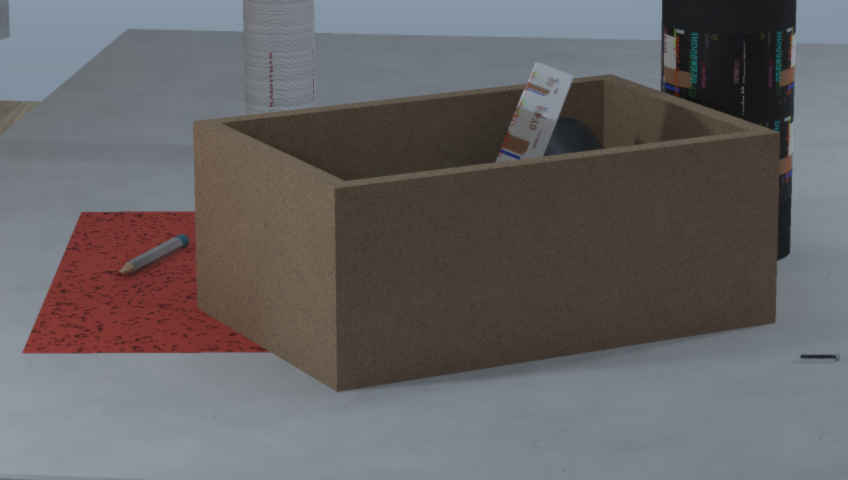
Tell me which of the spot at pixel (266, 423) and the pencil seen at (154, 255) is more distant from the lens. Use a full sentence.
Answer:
Depth comparison of the spot at pixel (266, 423) and the pencil seen at (154, 255): the farther is the pencil seen at (154, 255).
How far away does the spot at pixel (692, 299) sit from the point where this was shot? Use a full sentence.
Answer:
The z-distance from the camera to the spot at pixel (692, 299) is 1.92 m.
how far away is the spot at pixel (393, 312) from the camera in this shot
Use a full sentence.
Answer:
The distance between the lens and the spot at pixel (393, 312) is 1.83 m.
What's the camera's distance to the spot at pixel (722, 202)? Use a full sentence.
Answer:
The spot at pixel (722, 202) sits 1.92 m from the camera.
